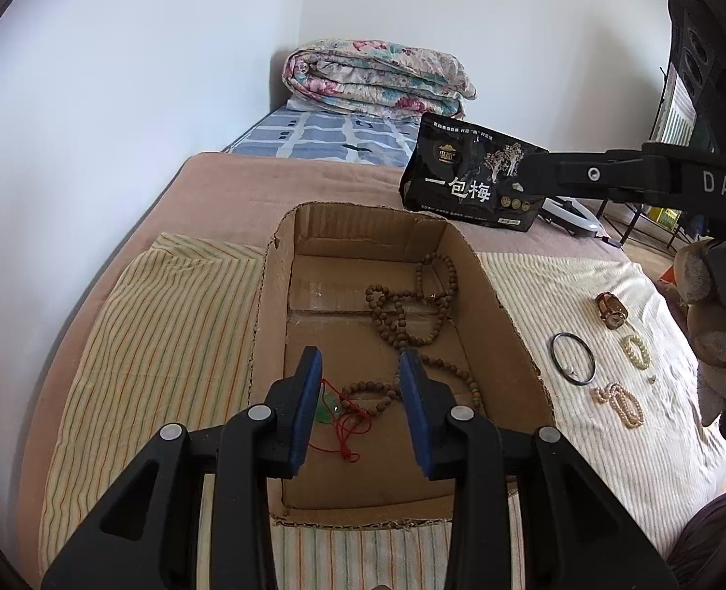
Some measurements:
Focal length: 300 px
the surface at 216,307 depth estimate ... 24.2 centimetres.
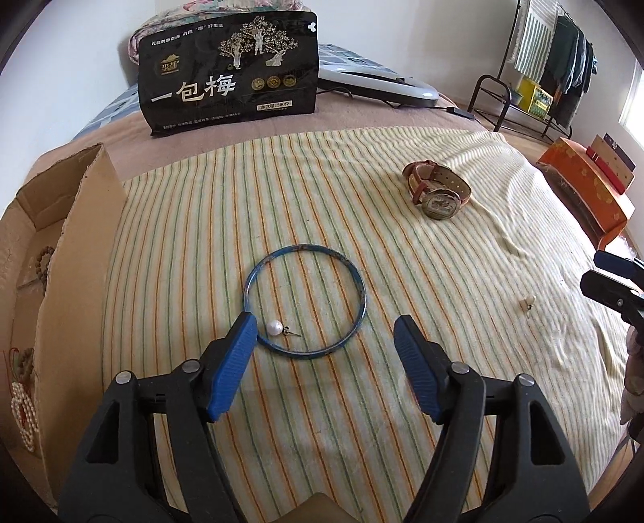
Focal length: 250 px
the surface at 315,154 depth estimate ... 22.3 centimetres.
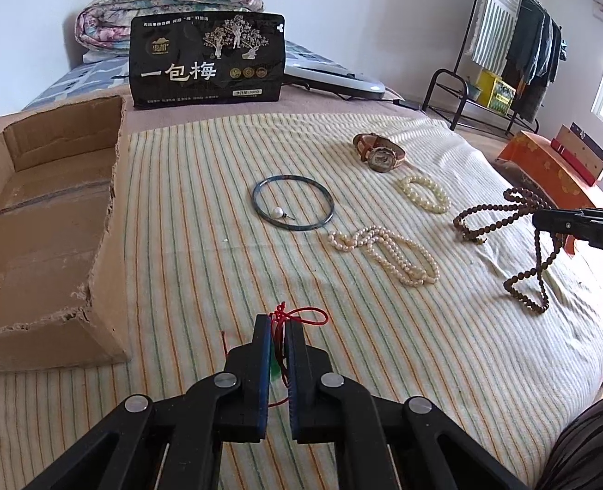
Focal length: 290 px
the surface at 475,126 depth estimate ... 191.9 centimetres.
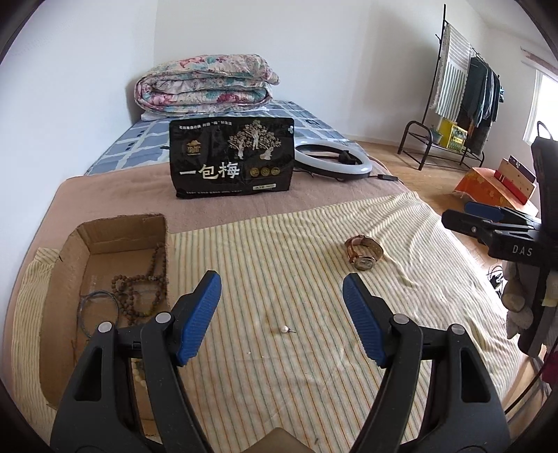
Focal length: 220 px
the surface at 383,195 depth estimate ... 48.3 centimetres.
